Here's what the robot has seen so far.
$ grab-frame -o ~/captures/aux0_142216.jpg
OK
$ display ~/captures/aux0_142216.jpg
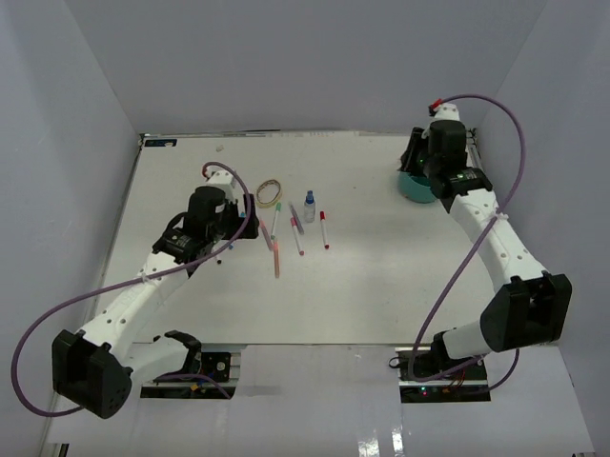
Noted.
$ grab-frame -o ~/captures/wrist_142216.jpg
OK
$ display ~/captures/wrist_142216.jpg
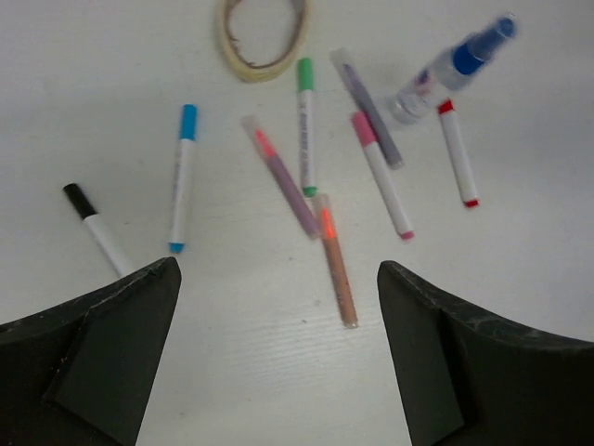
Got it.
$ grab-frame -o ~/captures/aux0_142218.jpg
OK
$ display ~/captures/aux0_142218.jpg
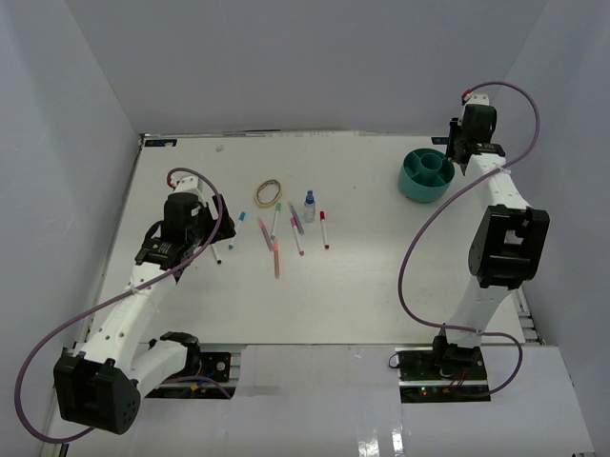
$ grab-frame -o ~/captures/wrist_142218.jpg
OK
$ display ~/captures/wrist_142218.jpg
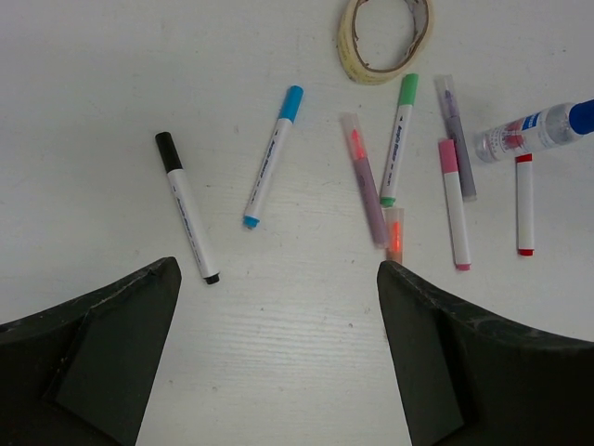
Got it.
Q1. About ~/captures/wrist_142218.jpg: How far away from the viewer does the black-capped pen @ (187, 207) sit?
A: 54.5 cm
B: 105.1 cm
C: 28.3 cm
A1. C

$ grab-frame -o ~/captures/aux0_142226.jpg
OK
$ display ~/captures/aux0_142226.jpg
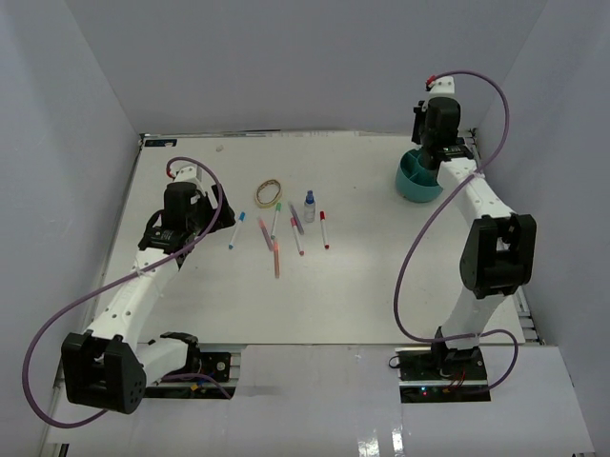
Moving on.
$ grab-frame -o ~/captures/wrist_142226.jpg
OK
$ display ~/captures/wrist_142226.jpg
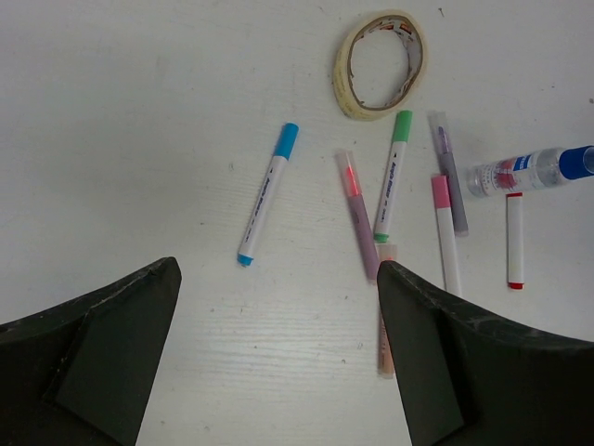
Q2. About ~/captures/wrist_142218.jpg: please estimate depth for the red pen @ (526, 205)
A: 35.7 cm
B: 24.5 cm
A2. A

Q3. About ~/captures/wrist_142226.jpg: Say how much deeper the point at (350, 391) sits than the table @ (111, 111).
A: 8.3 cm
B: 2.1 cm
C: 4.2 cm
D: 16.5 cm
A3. C

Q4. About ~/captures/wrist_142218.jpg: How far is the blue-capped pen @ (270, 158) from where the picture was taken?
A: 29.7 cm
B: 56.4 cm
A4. A

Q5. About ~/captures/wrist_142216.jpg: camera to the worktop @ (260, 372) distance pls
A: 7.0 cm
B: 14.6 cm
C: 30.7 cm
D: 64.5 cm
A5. C

